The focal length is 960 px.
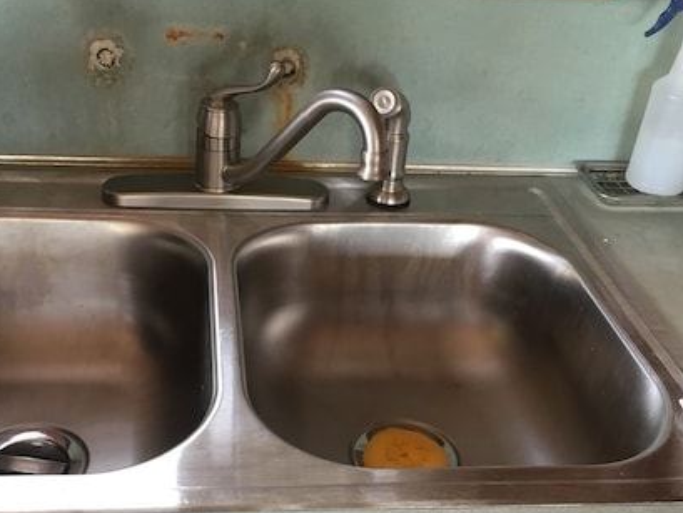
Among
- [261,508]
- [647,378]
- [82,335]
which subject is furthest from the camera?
[82,335]

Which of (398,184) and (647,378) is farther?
(398,184)

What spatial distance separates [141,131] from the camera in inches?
47.5

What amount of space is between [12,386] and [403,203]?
521 millimetres

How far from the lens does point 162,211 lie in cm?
114

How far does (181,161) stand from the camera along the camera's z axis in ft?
4.02

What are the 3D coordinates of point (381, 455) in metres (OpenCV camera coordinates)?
(0.04, 0.22, 1.05)

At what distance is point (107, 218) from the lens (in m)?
1.12

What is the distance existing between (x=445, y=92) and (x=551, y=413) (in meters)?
0.43

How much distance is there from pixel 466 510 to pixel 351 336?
0.46 m

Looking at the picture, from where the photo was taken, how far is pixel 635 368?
0.97 meters

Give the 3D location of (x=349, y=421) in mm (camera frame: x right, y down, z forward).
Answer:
(10, 192, 1108)

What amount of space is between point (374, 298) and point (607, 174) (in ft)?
1.20

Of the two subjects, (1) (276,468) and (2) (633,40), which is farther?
(2) (633,40)

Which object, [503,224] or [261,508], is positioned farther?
[503,224]

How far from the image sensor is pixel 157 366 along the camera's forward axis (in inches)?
44.0

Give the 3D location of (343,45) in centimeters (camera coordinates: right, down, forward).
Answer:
(0, -26, 119)

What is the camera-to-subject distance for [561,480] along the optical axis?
79 cm

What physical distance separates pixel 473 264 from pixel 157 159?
0.42 metres

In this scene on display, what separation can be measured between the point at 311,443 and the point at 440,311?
10.2 inches

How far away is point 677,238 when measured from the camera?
120cm

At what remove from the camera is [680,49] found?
48.9 inches

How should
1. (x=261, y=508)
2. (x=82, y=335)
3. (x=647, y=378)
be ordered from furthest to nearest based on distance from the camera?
(x=82, y=335), (x=647, y=378), (x=261, y=508)
